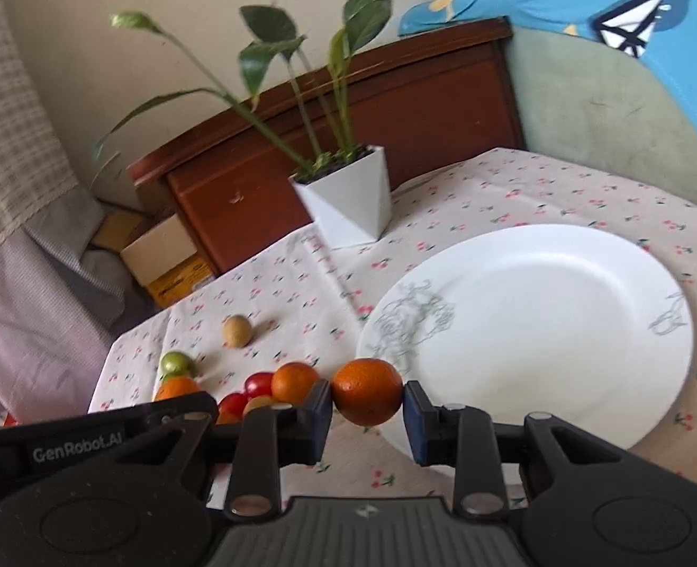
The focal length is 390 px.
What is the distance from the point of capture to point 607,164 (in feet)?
1.205

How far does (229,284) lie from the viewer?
1.465 feet

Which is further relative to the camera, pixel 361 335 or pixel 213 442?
pixel 361 335

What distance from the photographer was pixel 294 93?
38.4 centimetres

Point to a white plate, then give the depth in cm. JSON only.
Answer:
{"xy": [635, 279], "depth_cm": 19.8}

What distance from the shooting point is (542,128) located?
1.482ft

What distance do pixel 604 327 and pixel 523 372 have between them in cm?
5.8

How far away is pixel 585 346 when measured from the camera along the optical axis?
18.9cm

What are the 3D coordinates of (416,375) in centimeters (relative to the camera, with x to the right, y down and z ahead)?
(4.0, 5.4, 22.4)

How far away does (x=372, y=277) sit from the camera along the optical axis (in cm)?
34.2

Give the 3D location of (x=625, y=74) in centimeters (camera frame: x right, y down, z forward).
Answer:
(26.7, -20.8, 27.4)

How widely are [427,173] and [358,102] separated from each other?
127 mm

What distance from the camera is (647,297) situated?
18.4 centimetres

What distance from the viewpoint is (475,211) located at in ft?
1.226

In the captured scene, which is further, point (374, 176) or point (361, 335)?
point (374, 176)

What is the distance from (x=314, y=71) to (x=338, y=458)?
0.367 meters

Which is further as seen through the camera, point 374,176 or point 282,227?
point 282,227

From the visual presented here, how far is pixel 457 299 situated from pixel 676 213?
0.668 feet
